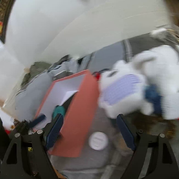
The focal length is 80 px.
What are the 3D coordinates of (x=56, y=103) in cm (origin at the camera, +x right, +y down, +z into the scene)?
(-22.4, 9.7, 53.4)

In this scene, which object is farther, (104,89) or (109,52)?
(109,52)

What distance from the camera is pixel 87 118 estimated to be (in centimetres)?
32.3

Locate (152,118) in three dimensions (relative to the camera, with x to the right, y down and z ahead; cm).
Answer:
(19.1, 8.6, 19.4)

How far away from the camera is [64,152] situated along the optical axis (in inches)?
8.75

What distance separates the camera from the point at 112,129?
26.0 cm

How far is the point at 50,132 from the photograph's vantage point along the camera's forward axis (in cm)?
7.1

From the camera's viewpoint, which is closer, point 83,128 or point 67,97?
point 83,128

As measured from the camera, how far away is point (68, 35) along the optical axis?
2.130ft

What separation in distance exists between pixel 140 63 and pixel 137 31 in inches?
17.96

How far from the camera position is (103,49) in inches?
24.63

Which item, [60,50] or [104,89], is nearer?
[104,89]

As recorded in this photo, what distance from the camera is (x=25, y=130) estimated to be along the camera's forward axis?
5.83 inches

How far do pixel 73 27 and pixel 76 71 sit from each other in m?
0.402

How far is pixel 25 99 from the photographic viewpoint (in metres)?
0.420

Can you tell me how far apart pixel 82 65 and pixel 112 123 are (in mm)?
536

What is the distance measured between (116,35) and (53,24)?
22.67 inches
